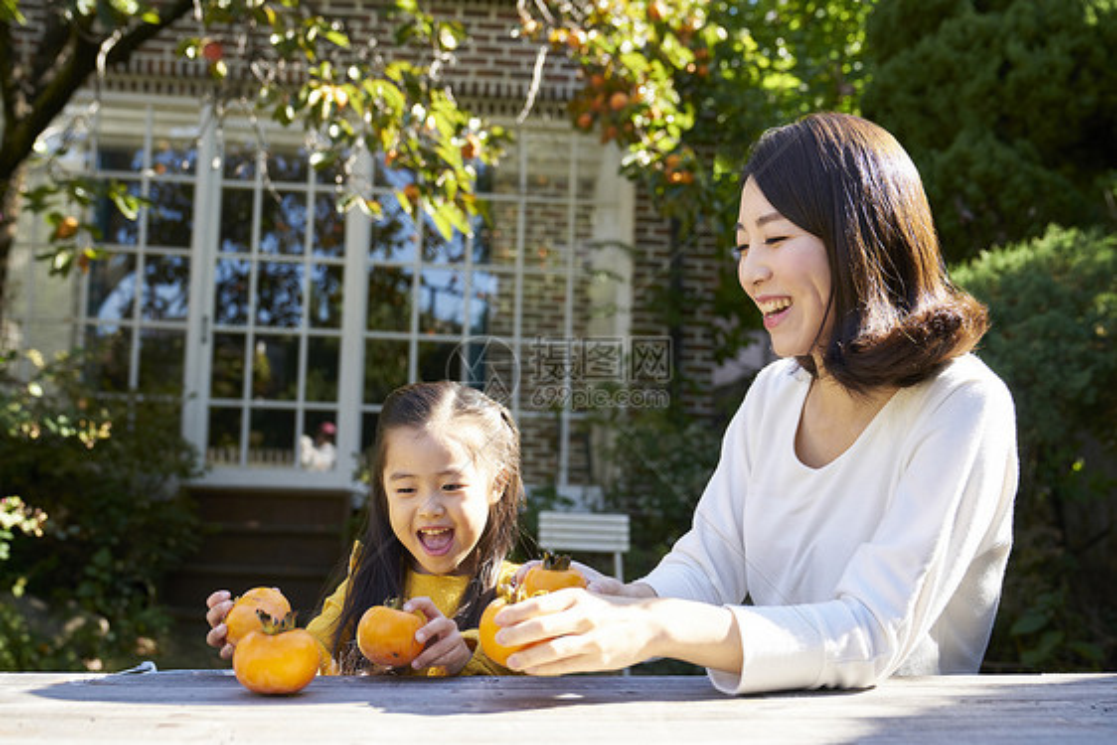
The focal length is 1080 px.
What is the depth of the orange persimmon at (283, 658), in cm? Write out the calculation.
Edge pixels: (232, 654), (322, 654)
Actual span: about 10.0 cm
Apparent span = 322 - 232 = 90 px
Distance = focal length * actual span / apparent span = 1080 * 10.0 / 90 = 120.0 cm
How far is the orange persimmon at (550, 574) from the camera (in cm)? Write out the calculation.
Edge pixels: (522, 587), (585, 577)
Actual span: about 8.2 cm
Apparent span = sqrt((585 - 522)^2 + (587 - 577)^2) = 64 px
Distance = focal length * actual span / apparent span = 1080 * 8.2 / 64 = 138.4 cm
